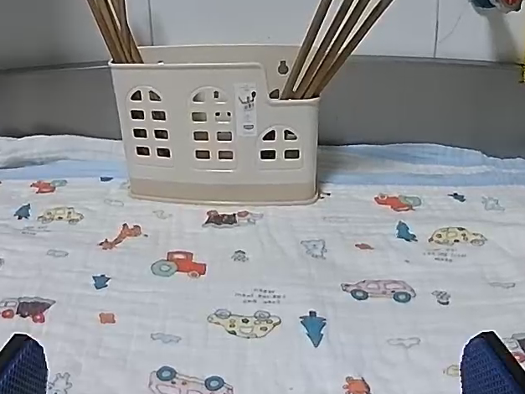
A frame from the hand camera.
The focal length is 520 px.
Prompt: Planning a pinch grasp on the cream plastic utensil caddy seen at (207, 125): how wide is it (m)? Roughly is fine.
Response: Best guess: 0.19 metres.

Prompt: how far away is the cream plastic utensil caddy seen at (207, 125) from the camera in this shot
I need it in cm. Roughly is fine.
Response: About 47 centimetres from the camera.

